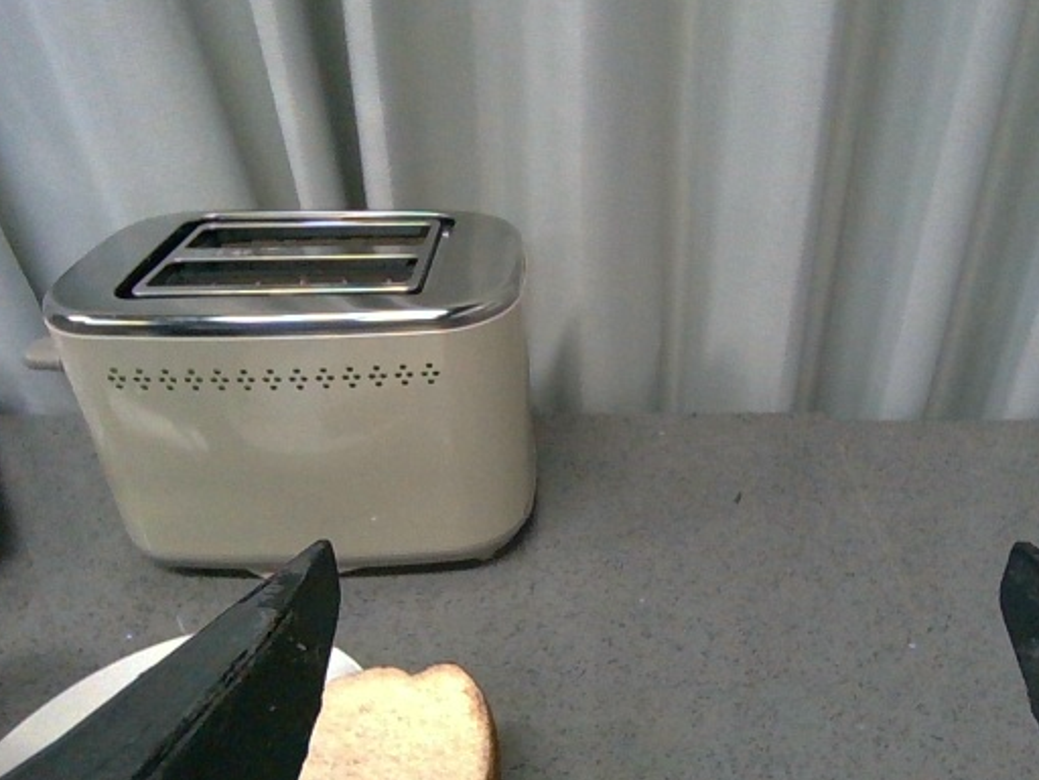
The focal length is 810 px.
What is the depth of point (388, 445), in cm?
44.0
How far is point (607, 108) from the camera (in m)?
0.549
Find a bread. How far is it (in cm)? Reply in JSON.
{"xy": [398, 778], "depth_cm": 31.3}
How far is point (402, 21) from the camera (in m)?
0.541
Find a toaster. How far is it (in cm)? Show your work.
Location: (291, 380)
Edge pixels: (79, 398), (527, 383)
Apparent span = √((527 − 79)² + (398 − 383)²) = 448 px
Real span ≈ 23.8 cm
Depth = focal length × real span / apparent span = 810 × 23.8 / 448 = 43.0 cm
